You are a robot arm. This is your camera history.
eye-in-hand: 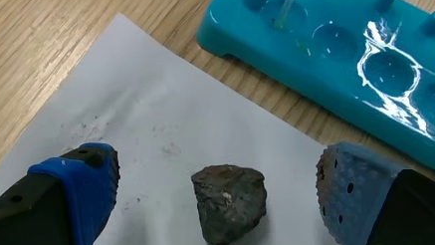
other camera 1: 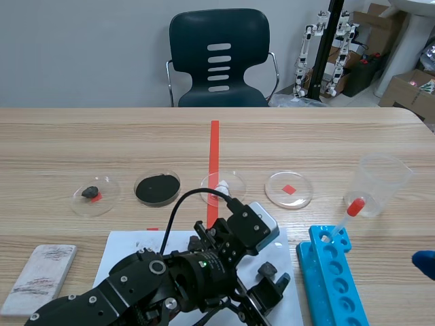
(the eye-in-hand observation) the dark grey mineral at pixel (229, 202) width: 2.3cm
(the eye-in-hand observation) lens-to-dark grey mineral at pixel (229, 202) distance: 12.4cm
